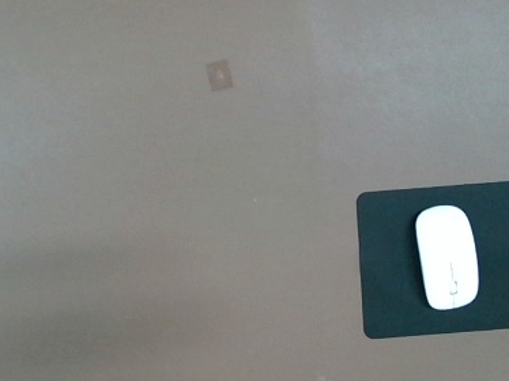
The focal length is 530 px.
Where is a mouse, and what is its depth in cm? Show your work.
Pixel: (445, 237)
Endpoints: (440, 206), (455, 307)
Apparent size = √((455 − 440)² + (307 − 206)²) = 102 px
Actual size ≈ 10.9 cm
Depth = focal length × actual size ÷ apparent size = 530 × 10.9 ÷ 102 = 56.6 cm
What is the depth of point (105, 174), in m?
0.562
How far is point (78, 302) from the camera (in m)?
0.576
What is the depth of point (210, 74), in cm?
54.8
